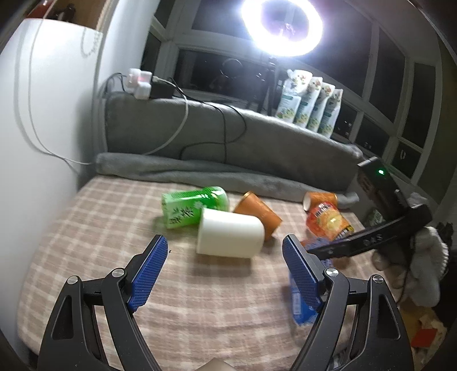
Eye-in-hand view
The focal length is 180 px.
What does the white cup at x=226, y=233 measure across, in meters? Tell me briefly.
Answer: For the white cup at x=226, y=233, the width is 0.066 meters.
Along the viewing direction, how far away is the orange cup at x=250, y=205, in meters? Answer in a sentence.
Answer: In camera coordinates, the orange cup at x=250, y=205 has a depth of 0.315 meters.
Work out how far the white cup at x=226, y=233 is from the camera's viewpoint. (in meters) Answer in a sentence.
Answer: Looking through the camera, the white cup at x=226, y=233 is about 0.241 meters away.
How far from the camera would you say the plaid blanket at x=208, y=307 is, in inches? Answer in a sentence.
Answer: The range from the camera to the plaid blanket at x=208, y=307 is 7.6 inches.
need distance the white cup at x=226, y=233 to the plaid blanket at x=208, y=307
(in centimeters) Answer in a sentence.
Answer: In the real scene, the white cup at x=226, y=233 and the plaid blanket at x=208, y=307 are separated by 10.6 centimeters, point to point.
